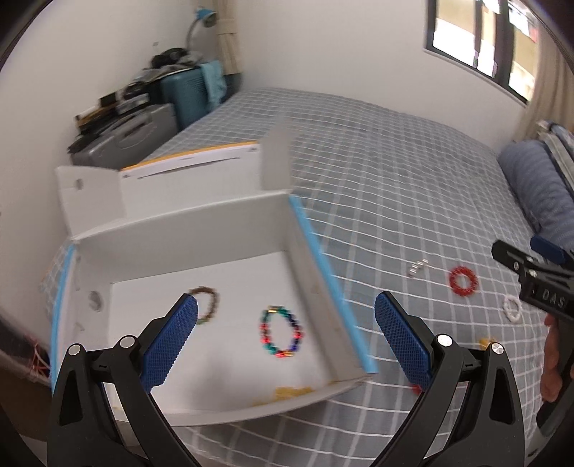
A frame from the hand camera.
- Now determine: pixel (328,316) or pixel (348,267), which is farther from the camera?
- pixel (348,267)
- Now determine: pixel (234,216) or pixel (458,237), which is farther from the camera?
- pixel (458,237)
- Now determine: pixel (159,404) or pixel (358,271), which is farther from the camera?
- pixel (358,271)
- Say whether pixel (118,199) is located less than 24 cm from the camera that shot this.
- nope
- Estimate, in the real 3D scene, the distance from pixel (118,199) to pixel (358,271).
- about 51.9 cm
